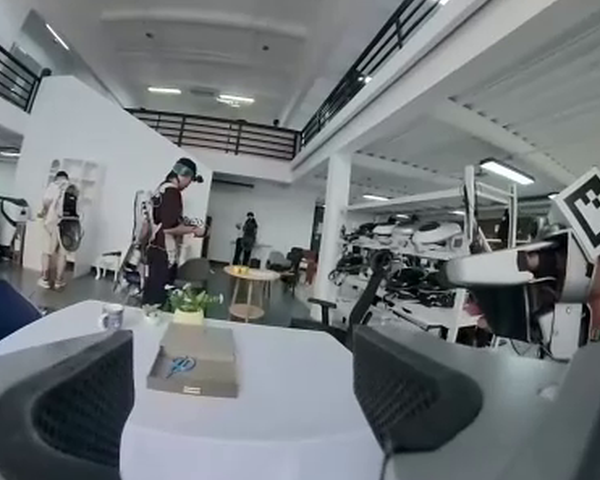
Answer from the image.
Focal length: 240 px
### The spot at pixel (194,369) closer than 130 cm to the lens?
yes

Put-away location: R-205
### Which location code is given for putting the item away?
The put-away location is R-205.

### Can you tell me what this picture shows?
A gripper's view over a white table with a cardboard box, blue-handled scissors, a mug and a potted plant, in a large workshop-like room with people standing in the background and shelves of equipment on the right.

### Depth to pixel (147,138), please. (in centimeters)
334 cm

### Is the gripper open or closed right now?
It's open

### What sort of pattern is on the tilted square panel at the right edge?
Black and white blocky squares

